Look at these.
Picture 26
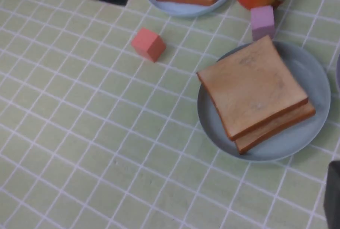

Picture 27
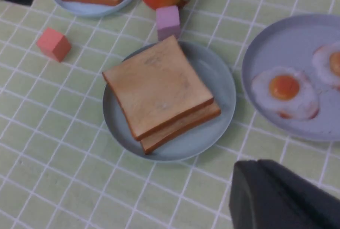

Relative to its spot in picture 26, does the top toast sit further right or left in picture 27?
left
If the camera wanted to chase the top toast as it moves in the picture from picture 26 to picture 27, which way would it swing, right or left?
left
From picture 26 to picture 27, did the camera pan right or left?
right
